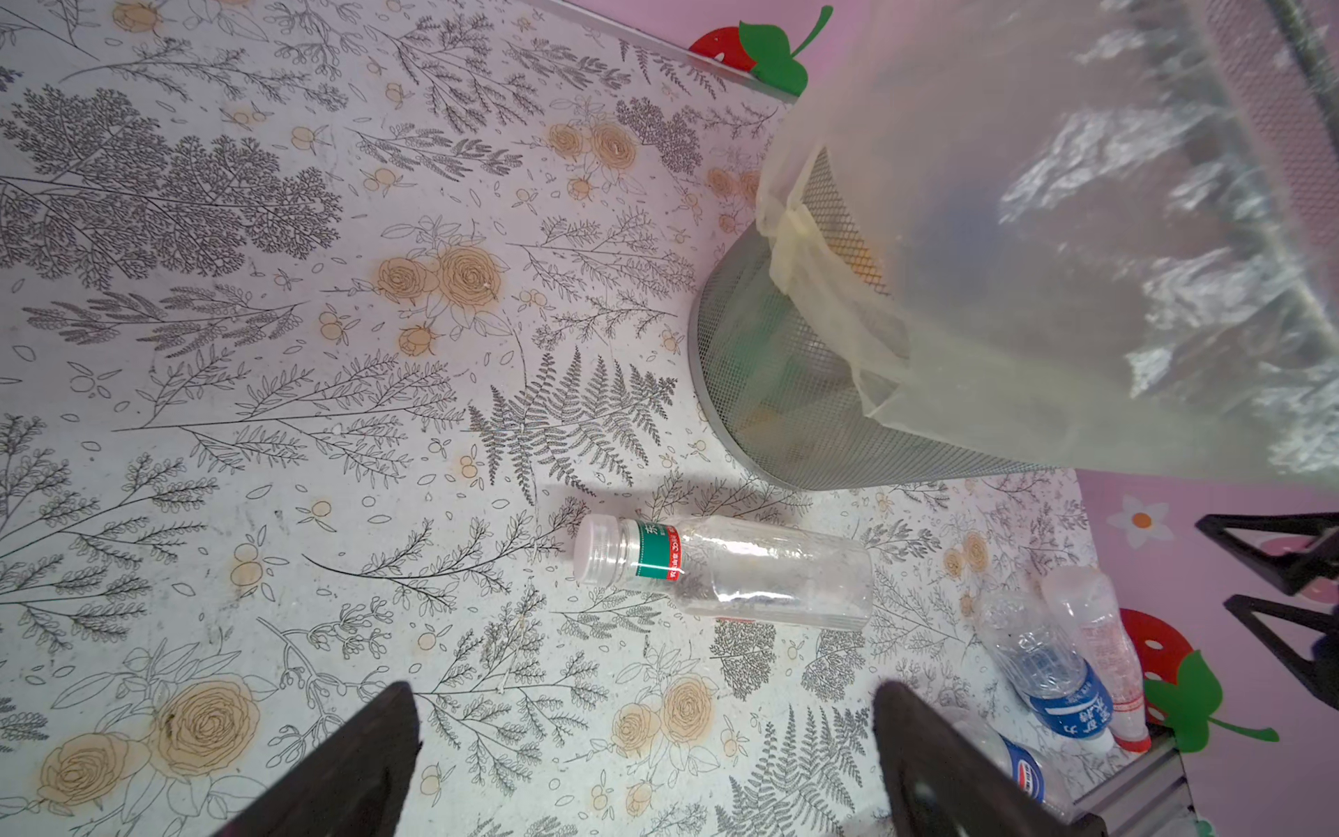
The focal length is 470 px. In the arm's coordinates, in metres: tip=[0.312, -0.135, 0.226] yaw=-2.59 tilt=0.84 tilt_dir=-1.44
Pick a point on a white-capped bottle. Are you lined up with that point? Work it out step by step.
White-capped bottle: at (732, 568)
Going straight down, the gripper lands at: (506, 621)
Offset right in the image ≈ 0.119 m
Offset up in the image ≈ 0.028 m
Image right, in the arm's axes = (cos(yaw), sin(yaw)) = (cos(-2.59), sin(-2.59)) = (-0.852, -0.524)
Image up, in the arm's axes = (-sin(yaw), cos(yaw)) = (0.524, -0.852)
Move = offset right × image right + offset up × image up = 0.119 × (-0.852, -0.524) + 0.028 × (0.524, -0.852) = (-0.087, -0.086) m
New position = tip + move = (0.312, -0.135) + (-0.087, -0.086) = (0.225, -0.221) m
Length of the move = √((-0.087)² + (-0.086)²) = 0.122 m
Lined up (within 0.02 m)? 0.122 ≥ 0.02, so no
